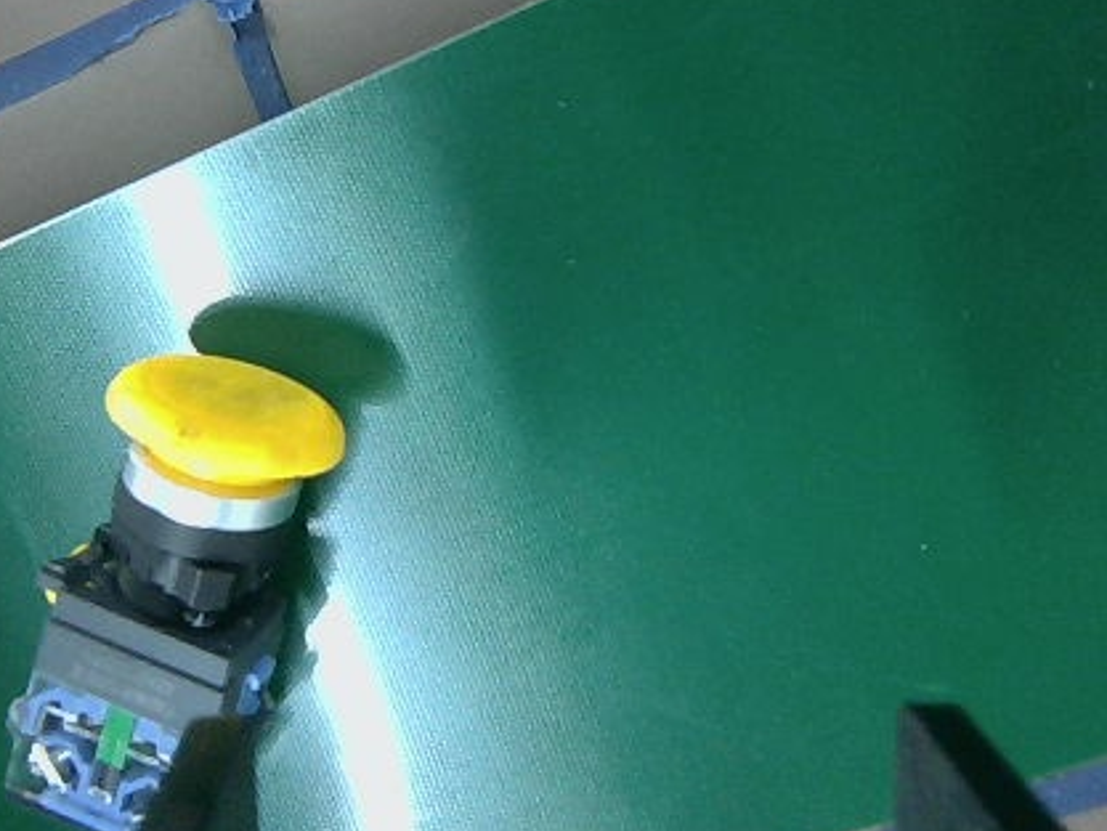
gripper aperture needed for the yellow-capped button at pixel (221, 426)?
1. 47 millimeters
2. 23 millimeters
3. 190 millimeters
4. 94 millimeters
2

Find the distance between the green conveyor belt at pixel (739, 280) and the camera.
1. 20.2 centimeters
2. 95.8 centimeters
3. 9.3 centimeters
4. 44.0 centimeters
1

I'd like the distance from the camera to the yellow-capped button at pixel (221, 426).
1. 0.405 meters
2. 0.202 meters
2

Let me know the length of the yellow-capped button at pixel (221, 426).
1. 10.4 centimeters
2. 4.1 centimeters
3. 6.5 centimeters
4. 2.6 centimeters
2

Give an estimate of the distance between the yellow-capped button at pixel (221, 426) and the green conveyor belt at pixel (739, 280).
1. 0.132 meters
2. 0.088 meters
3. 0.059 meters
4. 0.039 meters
2

